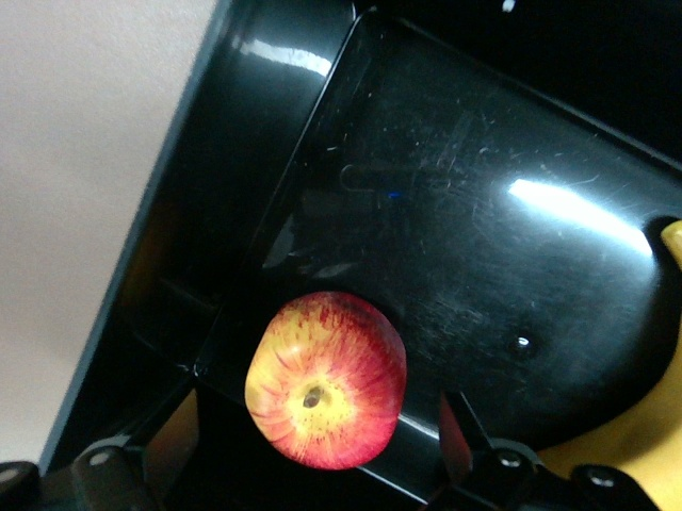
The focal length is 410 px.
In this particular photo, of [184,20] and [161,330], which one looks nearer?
[161,330]

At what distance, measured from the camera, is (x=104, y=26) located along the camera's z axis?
21.2 cm

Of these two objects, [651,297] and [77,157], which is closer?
[651,297]

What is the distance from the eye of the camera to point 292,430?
0.529ft

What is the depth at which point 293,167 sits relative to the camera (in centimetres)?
21.0

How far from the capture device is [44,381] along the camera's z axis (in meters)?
0.26

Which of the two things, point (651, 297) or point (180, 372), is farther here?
point (180, 372)

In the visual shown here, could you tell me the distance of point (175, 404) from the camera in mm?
138

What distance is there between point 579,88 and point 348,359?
145 millimetres

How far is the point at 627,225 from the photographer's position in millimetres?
195

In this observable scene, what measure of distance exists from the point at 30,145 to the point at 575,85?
0.28m

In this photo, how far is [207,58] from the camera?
0.349 ft

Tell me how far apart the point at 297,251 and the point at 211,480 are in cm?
11.7

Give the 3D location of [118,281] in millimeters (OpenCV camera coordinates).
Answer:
(-67, 6, 122)

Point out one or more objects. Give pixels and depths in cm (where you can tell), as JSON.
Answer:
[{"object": "box floor", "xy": [468, 245], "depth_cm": 20.6}, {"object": "banana", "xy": [675, 233]}]

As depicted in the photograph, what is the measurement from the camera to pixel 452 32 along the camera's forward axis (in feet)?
0.58

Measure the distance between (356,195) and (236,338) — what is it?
0.10 meters

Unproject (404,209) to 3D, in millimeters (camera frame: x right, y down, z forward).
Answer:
(30, -25, 207)
